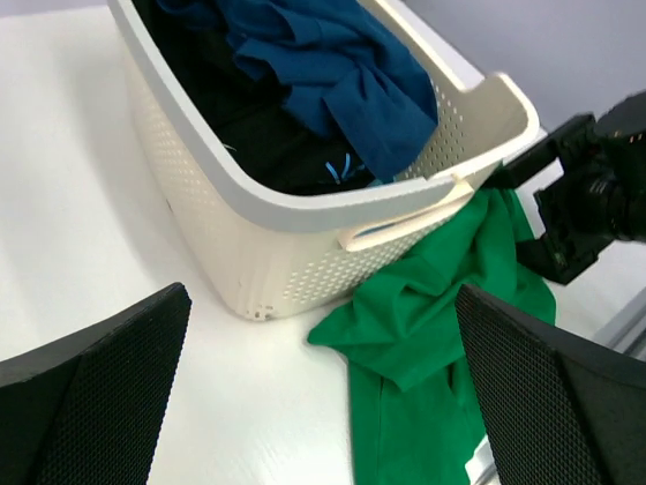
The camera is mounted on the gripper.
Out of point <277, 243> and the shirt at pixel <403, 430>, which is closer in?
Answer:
point <277, 243>
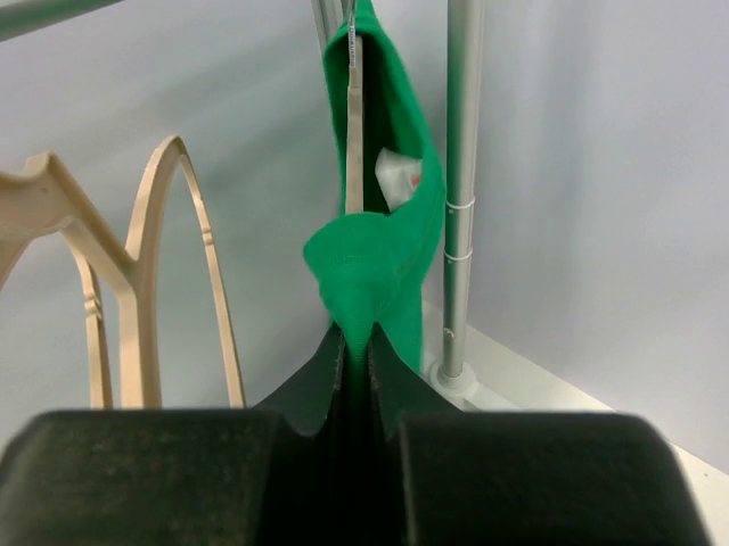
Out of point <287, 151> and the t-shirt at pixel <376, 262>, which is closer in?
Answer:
t-shirt at pixel <376, 262>
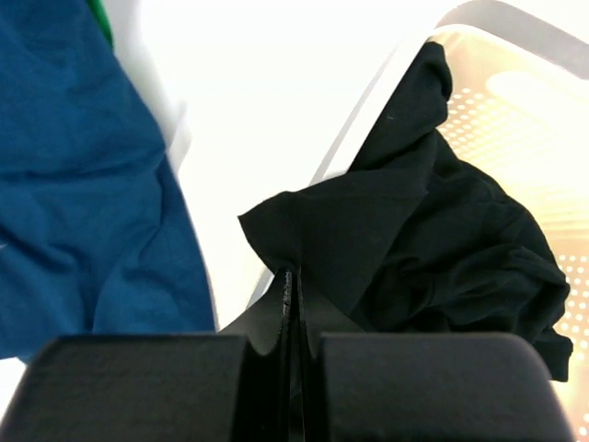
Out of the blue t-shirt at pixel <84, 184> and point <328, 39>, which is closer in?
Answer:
blue t-shirt at pixel <84, 184>
